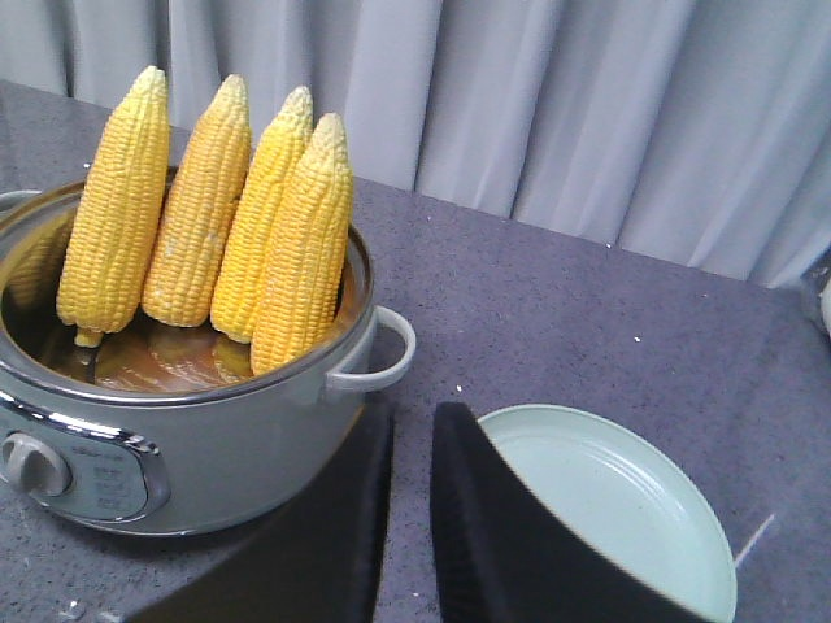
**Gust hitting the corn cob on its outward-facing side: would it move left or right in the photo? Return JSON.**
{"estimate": "right"}

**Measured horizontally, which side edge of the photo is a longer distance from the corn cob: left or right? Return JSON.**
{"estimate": "right"}

